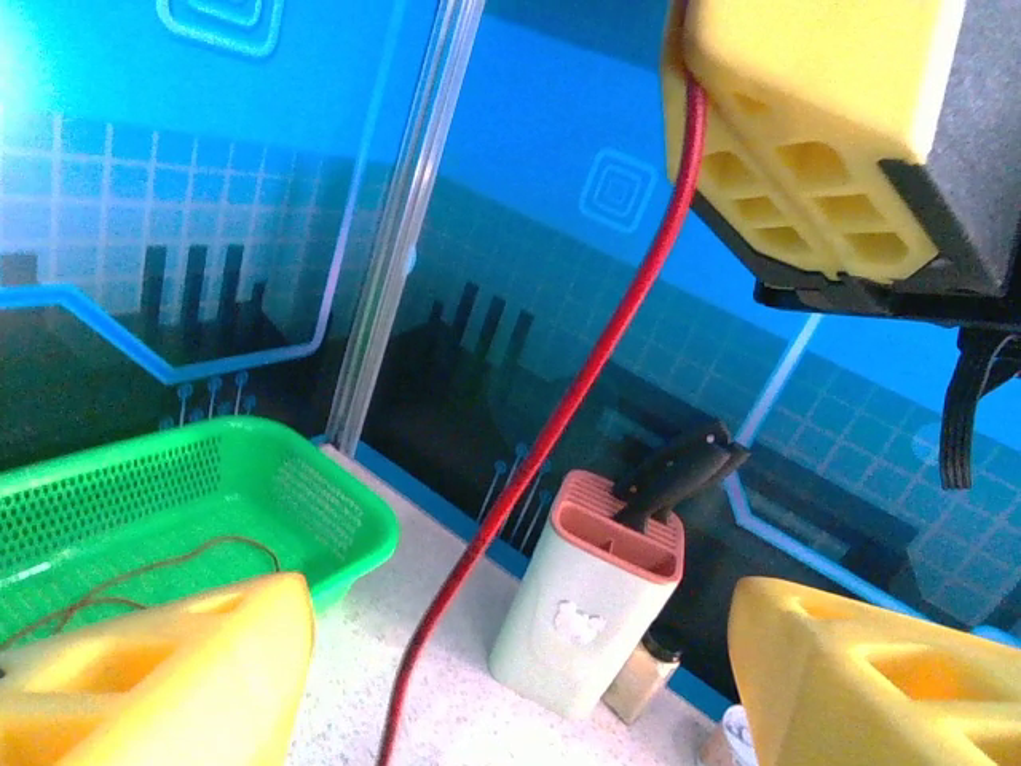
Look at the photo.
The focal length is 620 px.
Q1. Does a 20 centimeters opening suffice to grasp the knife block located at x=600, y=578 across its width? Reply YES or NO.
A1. YES

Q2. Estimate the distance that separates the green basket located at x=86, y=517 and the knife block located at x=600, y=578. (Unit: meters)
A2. 0.490

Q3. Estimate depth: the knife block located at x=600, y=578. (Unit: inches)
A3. 21.8

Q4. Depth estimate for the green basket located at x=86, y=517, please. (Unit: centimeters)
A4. 58.9

